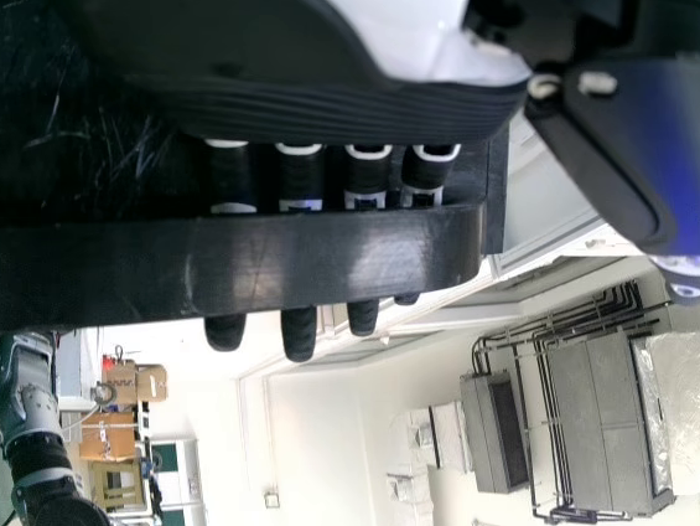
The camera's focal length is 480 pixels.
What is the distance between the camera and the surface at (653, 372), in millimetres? ~2231 millimetres
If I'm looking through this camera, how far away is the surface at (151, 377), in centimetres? ~334.3 centimetres
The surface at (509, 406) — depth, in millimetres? ~3073 millimetres
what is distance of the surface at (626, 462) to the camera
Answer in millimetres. ~2257 millimetres
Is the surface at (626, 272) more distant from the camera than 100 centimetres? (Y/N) Y
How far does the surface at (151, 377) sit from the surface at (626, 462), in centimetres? ~319.1 centimetres
